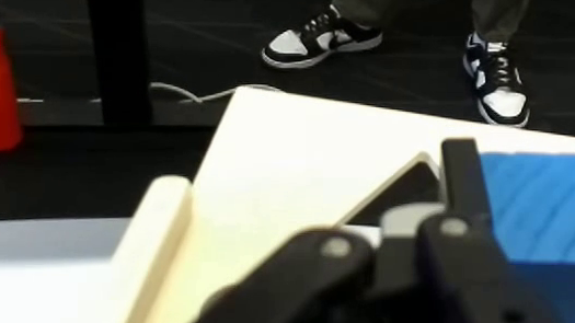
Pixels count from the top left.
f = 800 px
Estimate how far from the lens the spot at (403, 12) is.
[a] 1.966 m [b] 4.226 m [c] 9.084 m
a

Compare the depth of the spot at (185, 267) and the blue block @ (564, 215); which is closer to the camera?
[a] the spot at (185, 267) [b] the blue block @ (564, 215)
b

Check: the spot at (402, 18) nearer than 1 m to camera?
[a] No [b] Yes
a

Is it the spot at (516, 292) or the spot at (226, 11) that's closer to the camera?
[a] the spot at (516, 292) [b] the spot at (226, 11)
a

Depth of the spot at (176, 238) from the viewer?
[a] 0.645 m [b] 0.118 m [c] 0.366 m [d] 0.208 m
d

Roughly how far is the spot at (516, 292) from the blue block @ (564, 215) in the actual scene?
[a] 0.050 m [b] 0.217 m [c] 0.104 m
a

